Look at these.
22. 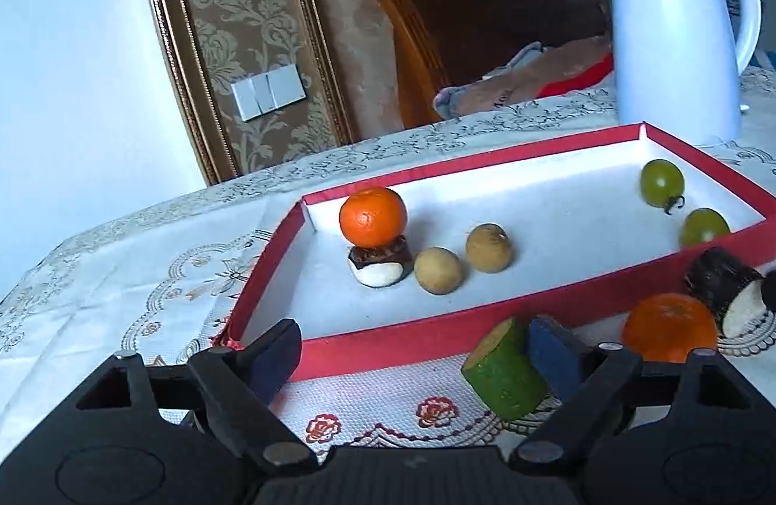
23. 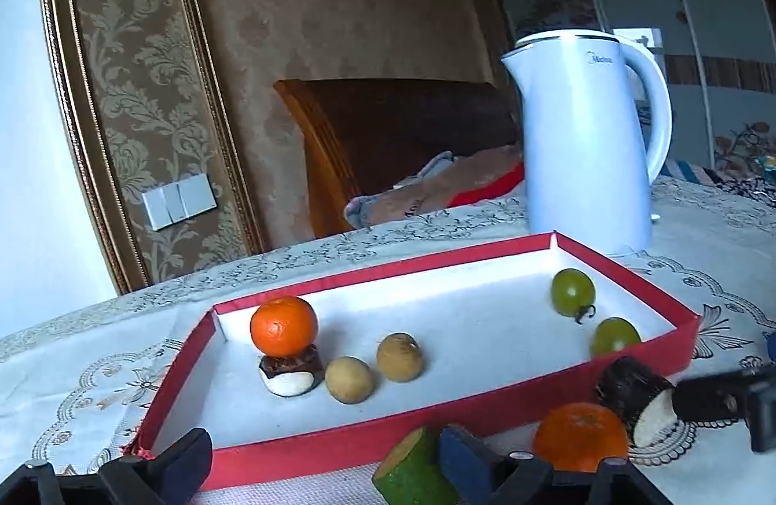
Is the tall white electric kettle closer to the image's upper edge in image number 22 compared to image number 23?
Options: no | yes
yes
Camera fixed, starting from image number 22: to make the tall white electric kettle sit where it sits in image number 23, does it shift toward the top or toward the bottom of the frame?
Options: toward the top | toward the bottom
toward the bottom
